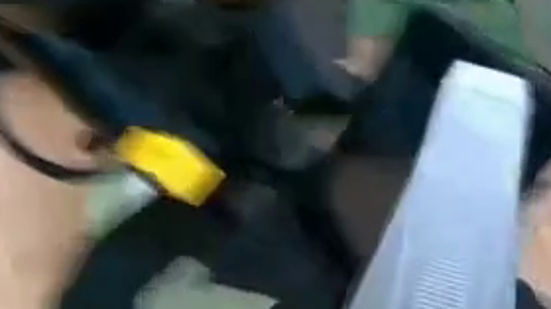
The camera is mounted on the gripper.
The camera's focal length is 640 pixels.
Estimate depth: pixel x=22, y=113. Answer in a sentence.
Answer: Pixel x=22, y=113 sits about 526 mm away.
please estimate depth for pixel x=325, y=0
Tell me briefly.
Answer: About 237 mm.
Find the depth of pixel x=241, y=48. Tell me briefly.
Answer: 226 mm or so.
Looking at this photo, what's the depth of pixel x=498, y=280? Tell me briefly.
Answer: Approximately 85 mm.
Which has the larger depth value, pixel x=380, y=113 or pixel x=36, y=241? Tell me briefly.
Answer: pixel x=36, y=241
Camera-to-pixel x=42, y=300 range? Tell me briefly.
Answer: About 379 mm from the camera.
Please give distance of pixel x=42, y=300 from pixel x=498, y=280. Answer in a sentence.
Answer: It comes to 344 mm.
Compute the norm of the vector from pixel x=36, y=241 to pixel x=241, y=48. Tell me briefly.
Answer: Looks like 253 mm.
